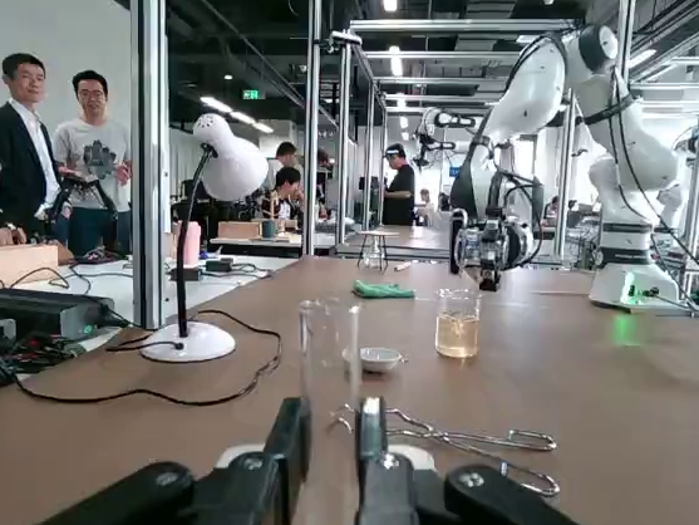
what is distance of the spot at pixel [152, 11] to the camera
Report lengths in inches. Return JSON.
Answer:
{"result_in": 30.8}
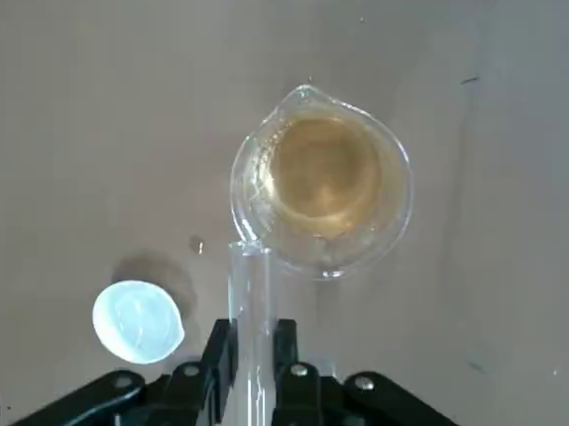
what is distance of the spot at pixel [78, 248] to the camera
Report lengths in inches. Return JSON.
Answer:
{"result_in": 11.3}
